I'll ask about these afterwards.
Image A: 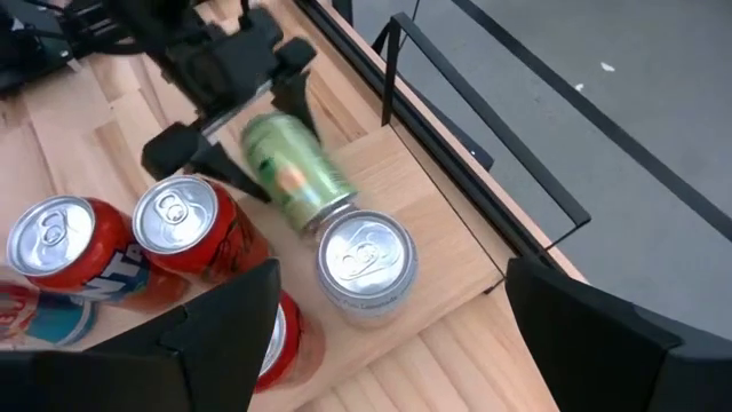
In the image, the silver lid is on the left.
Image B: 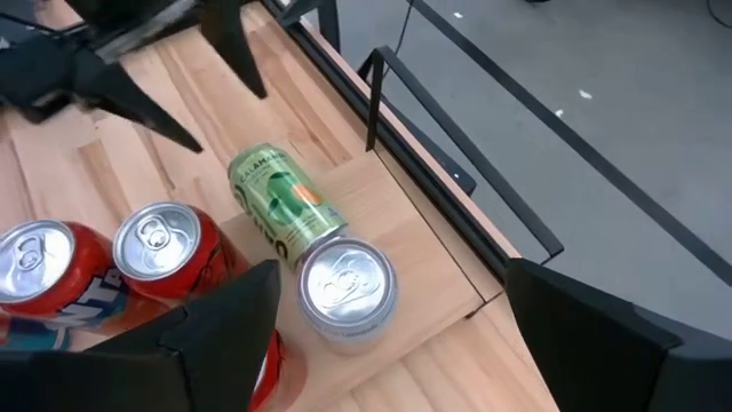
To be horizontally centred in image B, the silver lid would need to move right.
